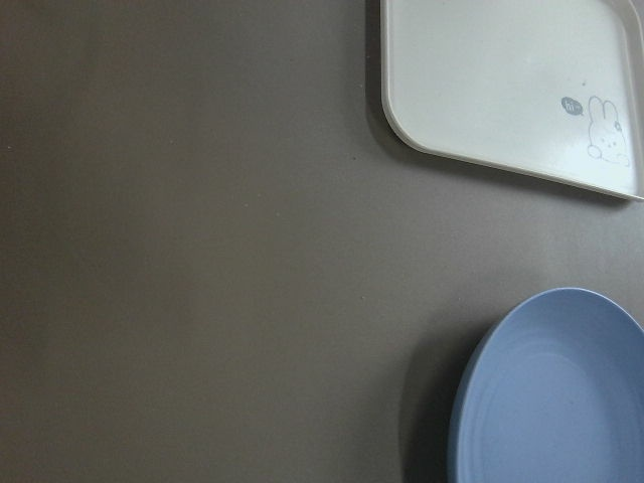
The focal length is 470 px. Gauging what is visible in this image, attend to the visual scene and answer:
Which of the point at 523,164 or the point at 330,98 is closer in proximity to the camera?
the point at 330,98

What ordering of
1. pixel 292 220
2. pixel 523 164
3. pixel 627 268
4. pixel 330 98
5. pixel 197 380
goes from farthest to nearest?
pixel 627 268 → pixel 523 164 → pixel 330 98 → pixel 292 220 → pixel 197 380

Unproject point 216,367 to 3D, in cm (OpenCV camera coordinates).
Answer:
(-5.4, 6.3, 24.0)

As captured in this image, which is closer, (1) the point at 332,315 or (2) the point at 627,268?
(1) the point at 332,315

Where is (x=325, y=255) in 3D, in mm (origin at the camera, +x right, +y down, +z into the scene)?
(2, 6, 279)

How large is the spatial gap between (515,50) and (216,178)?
0.285 meters

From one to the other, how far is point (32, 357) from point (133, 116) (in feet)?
0.415

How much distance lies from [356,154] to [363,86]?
0.164 ft

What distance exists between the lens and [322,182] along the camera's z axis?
0.943 feet

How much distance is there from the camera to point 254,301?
0.255 m

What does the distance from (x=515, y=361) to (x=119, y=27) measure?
0.321 metres

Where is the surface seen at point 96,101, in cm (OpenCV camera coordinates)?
(-11.5, -7.3, 23.7)

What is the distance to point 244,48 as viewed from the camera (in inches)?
11.02

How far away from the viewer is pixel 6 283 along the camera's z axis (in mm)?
207

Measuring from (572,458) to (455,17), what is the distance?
340 mm

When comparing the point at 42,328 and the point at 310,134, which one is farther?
the point at 310,134

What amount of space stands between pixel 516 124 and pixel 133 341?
0.321 meters

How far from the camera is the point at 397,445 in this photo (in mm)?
278

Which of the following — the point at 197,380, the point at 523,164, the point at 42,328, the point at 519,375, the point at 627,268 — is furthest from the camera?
the point at 627,268

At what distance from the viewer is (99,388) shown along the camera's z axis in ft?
0.708

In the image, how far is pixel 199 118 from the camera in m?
0.260

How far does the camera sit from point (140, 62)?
0.823 feet

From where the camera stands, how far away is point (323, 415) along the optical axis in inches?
10.28
